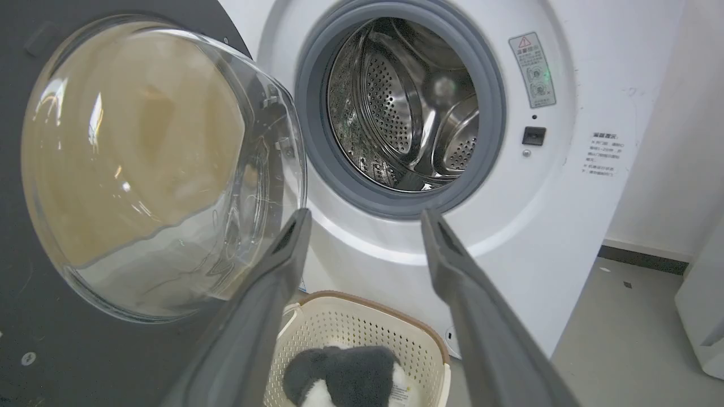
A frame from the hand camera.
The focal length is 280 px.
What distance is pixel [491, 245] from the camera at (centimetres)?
That's 40.2 cm.
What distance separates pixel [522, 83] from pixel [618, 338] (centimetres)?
About 64.0 cm apart.
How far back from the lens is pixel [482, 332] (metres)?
Close to 0.065 m.
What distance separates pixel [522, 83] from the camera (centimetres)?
30.8 cm.
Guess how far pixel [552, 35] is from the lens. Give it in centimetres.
Depth: 27.4 cm.
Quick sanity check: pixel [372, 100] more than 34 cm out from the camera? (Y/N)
Y.
